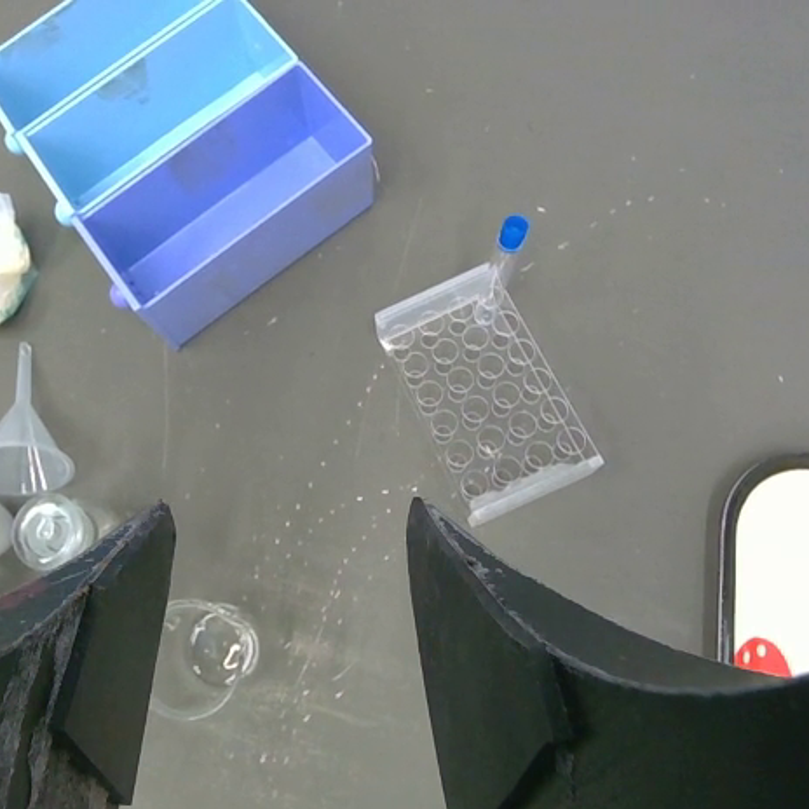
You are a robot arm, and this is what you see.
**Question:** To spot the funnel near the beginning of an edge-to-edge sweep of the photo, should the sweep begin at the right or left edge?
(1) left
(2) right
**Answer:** (1)

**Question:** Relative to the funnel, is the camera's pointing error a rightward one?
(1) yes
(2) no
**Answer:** (1)

